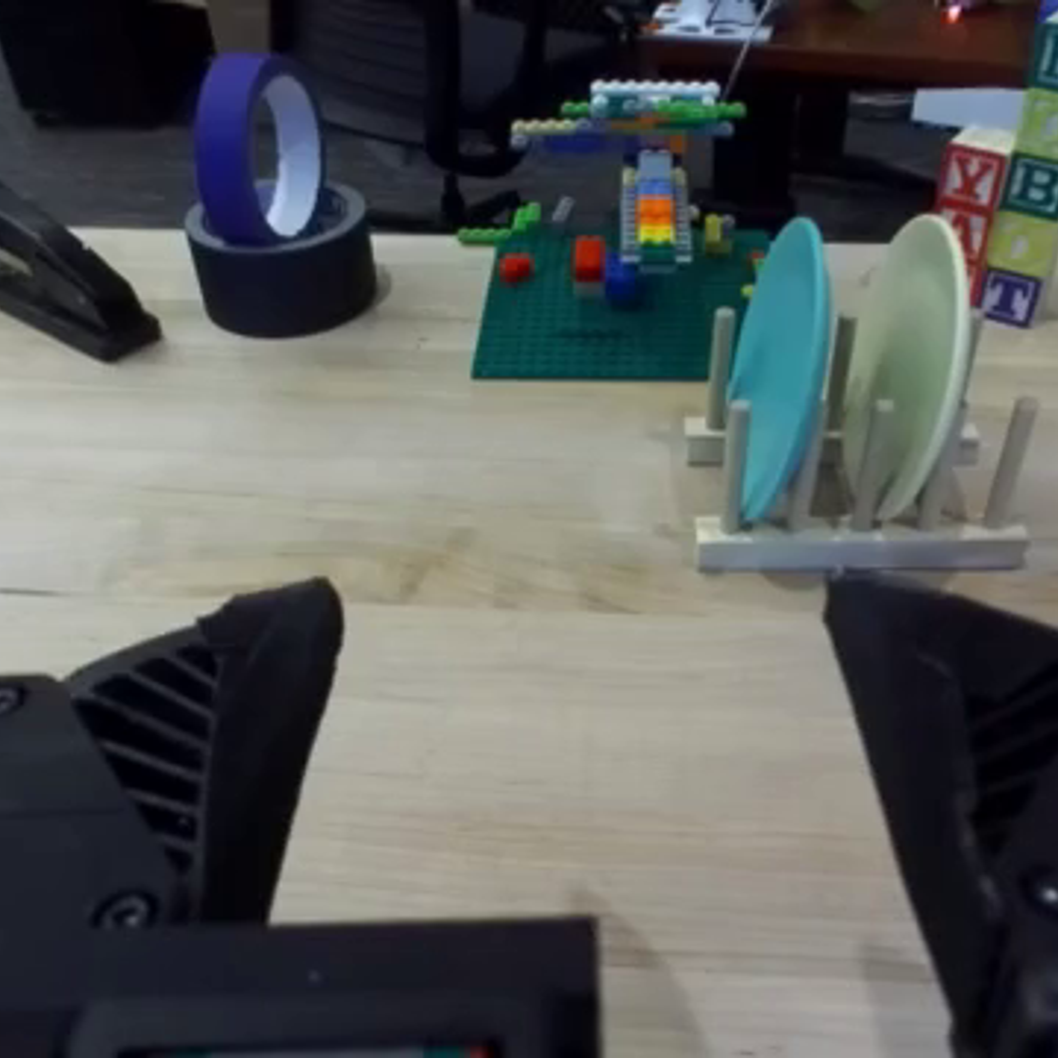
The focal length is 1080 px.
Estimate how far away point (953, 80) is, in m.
1.254
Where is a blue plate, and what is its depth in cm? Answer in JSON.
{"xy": [777, 380], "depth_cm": 39.6}
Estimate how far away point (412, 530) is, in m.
0.438
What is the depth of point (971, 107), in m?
2.800
